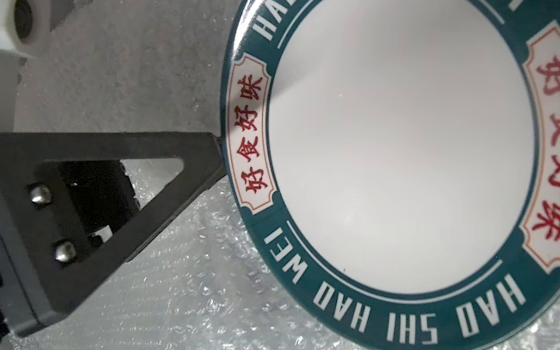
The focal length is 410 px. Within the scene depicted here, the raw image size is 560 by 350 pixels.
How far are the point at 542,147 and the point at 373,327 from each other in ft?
0.360

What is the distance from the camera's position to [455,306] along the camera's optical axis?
0.542 ft

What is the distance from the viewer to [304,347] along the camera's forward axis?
247mm

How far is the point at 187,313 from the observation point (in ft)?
1.078

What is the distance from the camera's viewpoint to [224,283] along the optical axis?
0.289 m

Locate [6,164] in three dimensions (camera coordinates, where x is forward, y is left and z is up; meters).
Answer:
(0.155, 0.086, 0.004)

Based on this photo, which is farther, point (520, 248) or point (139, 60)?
point (139, 60)

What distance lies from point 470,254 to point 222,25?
0.582ft

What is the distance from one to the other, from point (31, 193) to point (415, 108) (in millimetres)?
140

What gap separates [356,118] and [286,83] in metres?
0.042

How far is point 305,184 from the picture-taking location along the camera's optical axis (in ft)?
0.693

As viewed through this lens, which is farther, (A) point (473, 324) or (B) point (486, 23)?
(A) point (473, 324)

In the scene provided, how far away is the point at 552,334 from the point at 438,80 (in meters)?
0.103

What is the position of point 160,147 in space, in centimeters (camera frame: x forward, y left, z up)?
(18.5, 4.7, 1.1)

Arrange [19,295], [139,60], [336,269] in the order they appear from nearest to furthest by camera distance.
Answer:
[19,295]
[336,269]
[139,60]

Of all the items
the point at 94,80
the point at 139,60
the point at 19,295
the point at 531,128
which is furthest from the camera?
the point at 94,80

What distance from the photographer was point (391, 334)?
0.187m

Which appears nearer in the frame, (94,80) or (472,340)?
(472,340)

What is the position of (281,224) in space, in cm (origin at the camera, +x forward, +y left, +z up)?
(22.4, -0.3, -2.4)

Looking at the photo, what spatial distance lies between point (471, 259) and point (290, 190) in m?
0.097

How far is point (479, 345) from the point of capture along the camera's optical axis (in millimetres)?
158

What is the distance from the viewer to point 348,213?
19.7 centimetres

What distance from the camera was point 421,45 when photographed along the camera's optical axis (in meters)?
0.155
